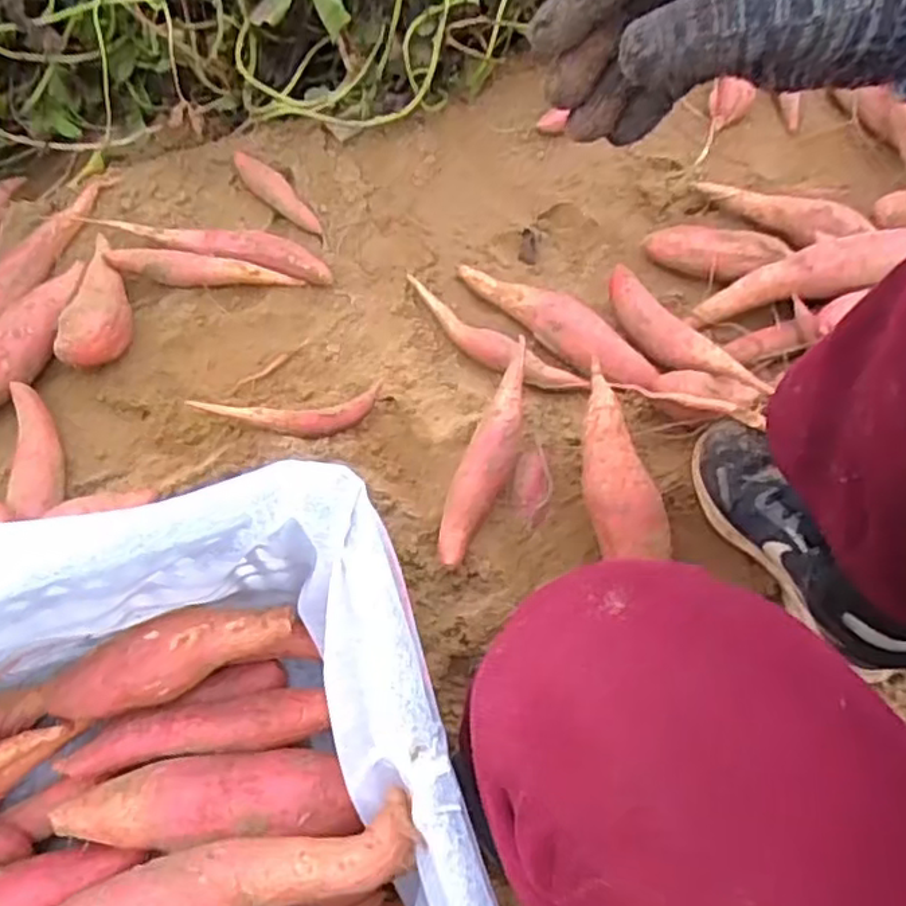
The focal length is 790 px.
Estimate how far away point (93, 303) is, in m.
0.761
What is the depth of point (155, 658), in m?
0.566
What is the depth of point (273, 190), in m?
0.833
